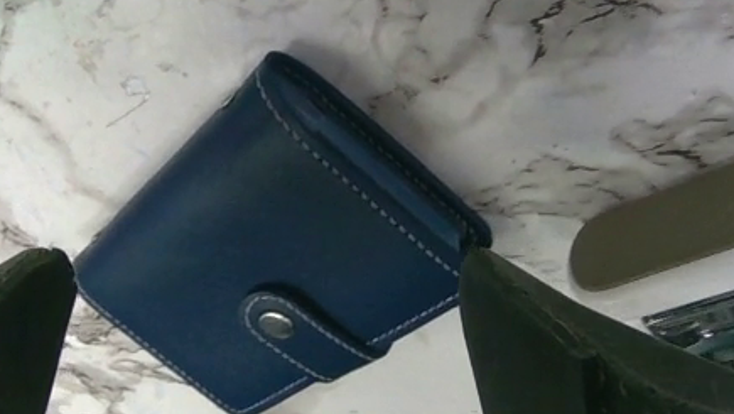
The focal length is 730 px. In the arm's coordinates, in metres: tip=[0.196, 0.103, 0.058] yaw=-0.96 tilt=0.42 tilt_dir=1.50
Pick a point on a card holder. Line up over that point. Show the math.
Card holder: pixel (274, 261)
Going straight down, the gripper lands at: (304, 184)
Gap right in the image ≈ -0.008 m
Gap up in the image ≈ -0.026 m
Image right, in the arm's axes = (cos(yaw), sin(yaw)) = (cos(-0.96), sin(-0.96)) = (0.574, -0.819)
Image up, in the arm's axes = (-sin(yaw), cos(yaw)) = (0.819, 0.574)
Move = gap right × image right + gap up × image up = -0.008 × (0.574, -0.819) + (-0.026) × (0.819, 0.574) = (-0.026, -0.008) m
Goal = tip + move = (0.196, 0.103) + (-0.026, -0.008) = (0.170, 0.095) m
Distance to move = √((-0.026)² + (-0.008)²) = 0.027 m
Lined up before moving (within 0.02 m)? 0.027 ≥ 0.02, so no
